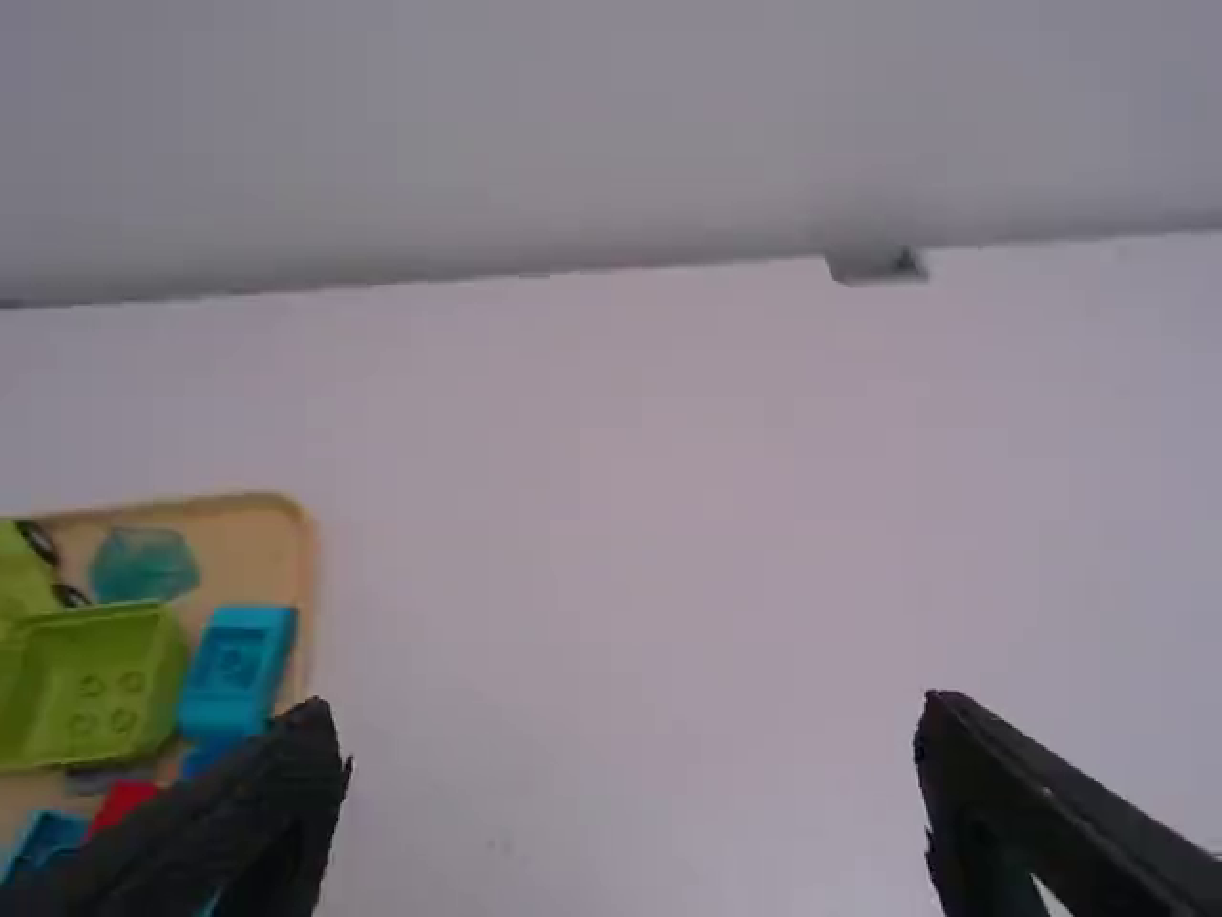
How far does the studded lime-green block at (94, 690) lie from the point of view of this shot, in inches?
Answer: 12.2 in.
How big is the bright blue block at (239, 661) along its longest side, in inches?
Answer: 2.3 in.
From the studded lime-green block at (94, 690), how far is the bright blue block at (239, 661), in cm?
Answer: 5.7 cm.
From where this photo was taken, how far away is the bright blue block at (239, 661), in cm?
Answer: 32.3 cm.
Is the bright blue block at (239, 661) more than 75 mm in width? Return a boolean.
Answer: False
